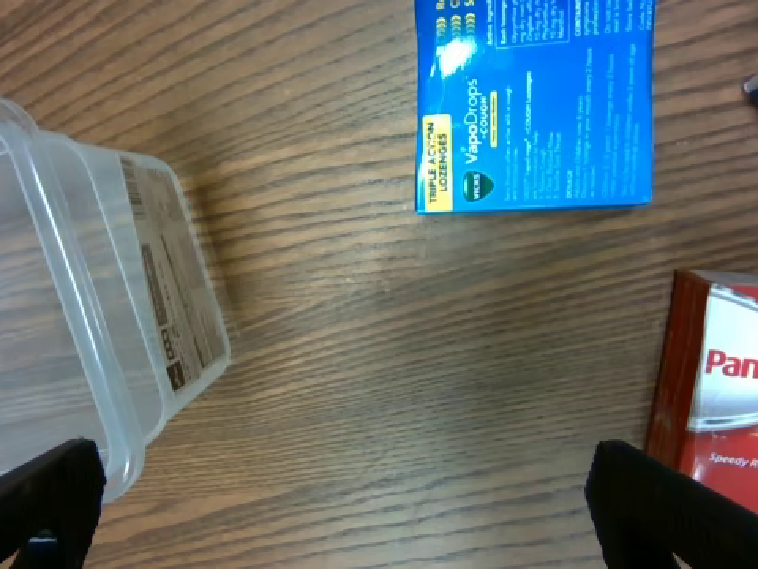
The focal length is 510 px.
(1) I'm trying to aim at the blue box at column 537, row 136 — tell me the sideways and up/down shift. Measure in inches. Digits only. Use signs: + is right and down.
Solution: +2.7, -1.7
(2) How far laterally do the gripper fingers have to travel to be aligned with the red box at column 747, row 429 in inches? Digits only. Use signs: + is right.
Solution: +5.6
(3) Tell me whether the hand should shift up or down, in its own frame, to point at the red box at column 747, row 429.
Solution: down
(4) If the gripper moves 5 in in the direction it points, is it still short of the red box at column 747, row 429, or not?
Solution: no
